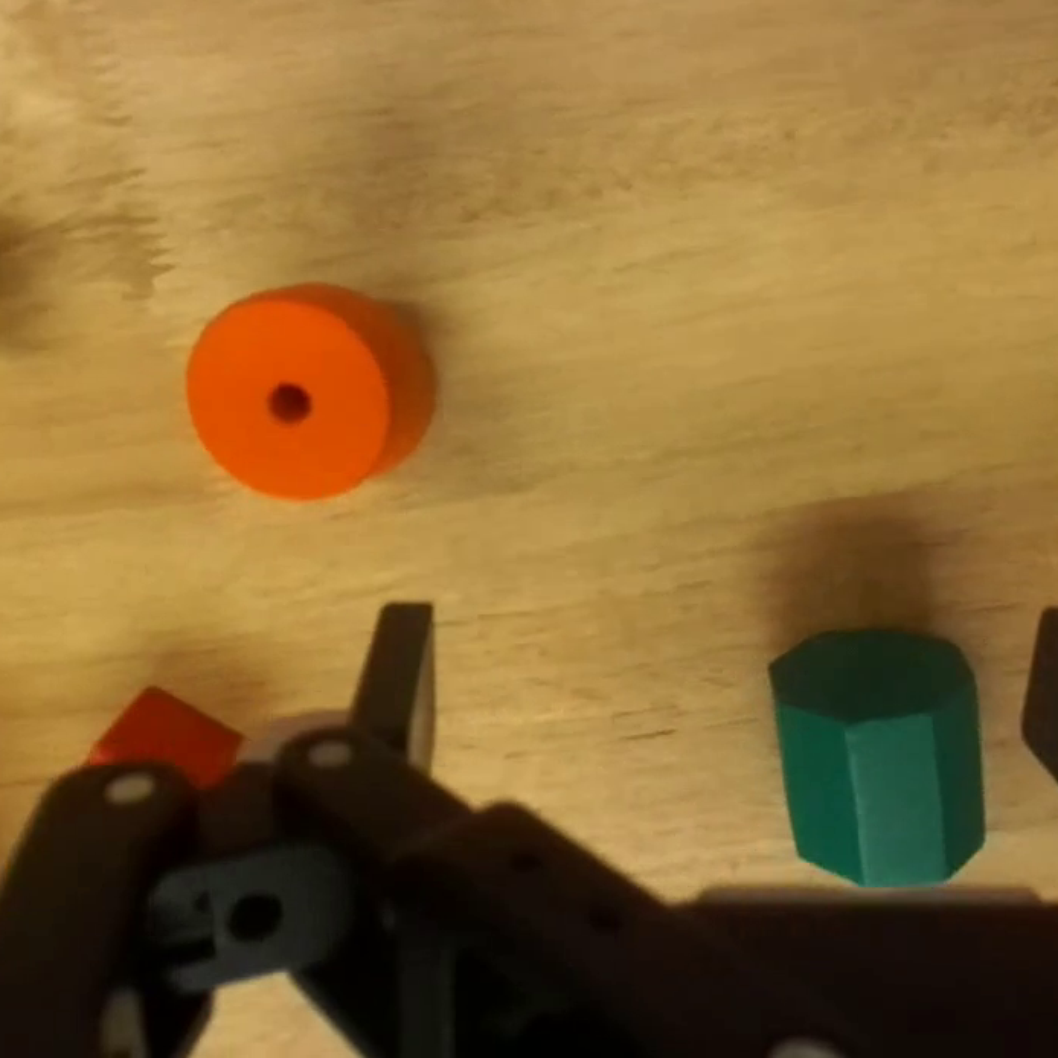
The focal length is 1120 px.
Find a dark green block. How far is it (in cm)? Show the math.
Location: (883, 767)
Endpoints: (780, 764), (981, 751)
Size in pixels = √((981 - 780)² + (764 - 751)²) = 201 px
Actual size ≈ 3.8 cm
Depth = focal length × actual size / size in pixels = 1120 × 3.8 / 201 = 21.2 cm
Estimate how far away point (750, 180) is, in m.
0.210
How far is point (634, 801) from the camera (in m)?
0.258
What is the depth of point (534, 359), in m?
0.226
